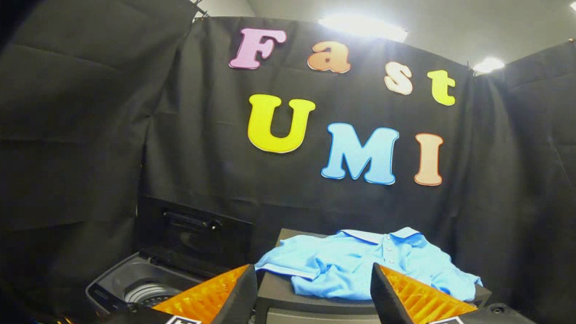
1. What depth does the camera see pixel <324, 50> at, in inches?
Somewhere near 43.4 inches.
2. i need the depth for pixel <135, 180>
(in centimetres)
Maybe 91.7 centimetres.
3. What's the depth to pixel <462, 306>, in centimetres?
Around 6.4 centimetres.
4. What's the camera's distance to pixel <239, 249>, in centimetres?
55.2 centimetres or so.
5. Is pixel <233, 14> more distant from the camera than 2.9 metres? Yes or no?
no
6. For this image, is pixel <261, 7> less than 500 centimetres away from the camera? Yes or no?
yes
